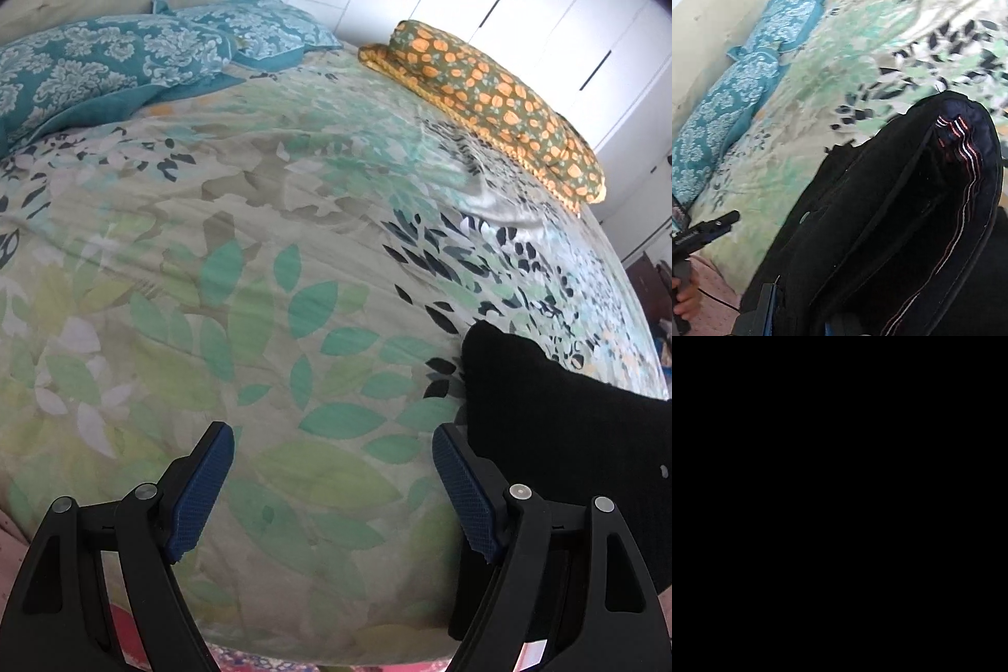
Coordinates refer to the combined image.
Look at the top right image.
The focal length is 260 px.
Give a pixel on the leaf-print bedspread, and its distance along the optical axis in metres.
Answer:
[939, 38], 0.430 metres

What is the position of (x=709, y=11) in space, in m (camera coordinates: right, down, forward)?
(-0.574, -0.817, 1.018)

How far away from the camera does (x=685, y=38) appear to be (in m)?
0.938

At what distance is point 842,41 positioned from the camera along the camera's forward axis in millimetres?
676

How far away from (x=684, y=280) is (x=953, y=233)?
0.330 meters

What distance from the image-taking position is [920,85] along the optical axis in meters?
0.403

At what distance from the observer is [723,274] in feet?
1.552

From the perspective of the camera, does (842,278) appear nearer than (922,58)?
Yes

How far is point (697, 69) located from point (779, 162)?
76.4 cm

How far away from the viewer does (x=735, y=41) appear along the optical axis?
1101 millimetres

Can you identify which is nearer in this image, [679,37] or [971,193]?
[971,193]

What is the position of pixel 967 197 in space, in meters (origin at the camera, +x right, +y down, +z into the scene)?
(0.059, 0.011, 0.110)

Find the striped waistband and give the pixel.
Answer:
(959, 131)

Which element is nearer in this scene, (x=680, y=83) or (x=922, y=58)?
(x=922, y=58)

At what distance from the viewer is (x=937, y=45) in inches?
16.82

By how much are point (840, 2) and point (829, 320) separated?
43.45 inches

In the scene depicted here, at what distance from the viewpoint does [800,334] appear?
81 millimetres

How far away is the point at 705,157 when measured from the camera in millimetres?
772

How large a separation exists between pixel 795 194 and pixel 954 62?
357mm
